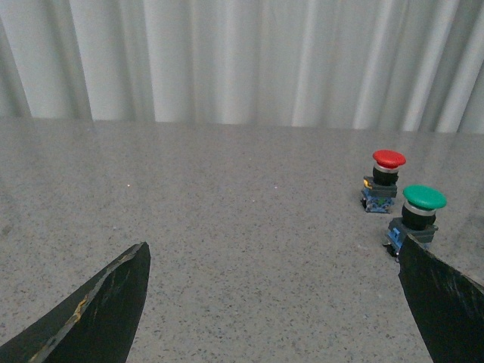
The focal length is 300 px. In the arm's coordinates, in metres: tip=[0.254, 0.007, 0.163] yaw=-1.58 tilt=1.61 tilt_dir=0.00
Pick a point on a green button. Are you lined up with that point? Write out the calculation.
Green button: at (424, 197)
Spot straight below the gripper: below the image
Gap right in the image ≈ 0.165 m
Gap up in the image ≈ 0.165 m
Image right, in the arm's axes = (cos(yaw), sin(yaw)) = (cos(-1.58), sin(-1.58)) = (-0.009, -1.000)
Image up, in the arm's axes = (-sin(yaw), cos(yaw)) = (1.000, -0.009)
Move = gap right × image right + gap up × image up = 0.165 × (-0.009, -1.000) + 0.165 × (1.000, -0.009) = (0.164, -0.166) m
Goal = tip + move = (0.254, 0.007) + (0.164, -0.166) = (0.418, -0.159) m
Distance to move = √(0.164² + (-0.166)²) = 0.233 m
Lined up (within 0.02 m)? 0.233 ≥ 0.02, so no
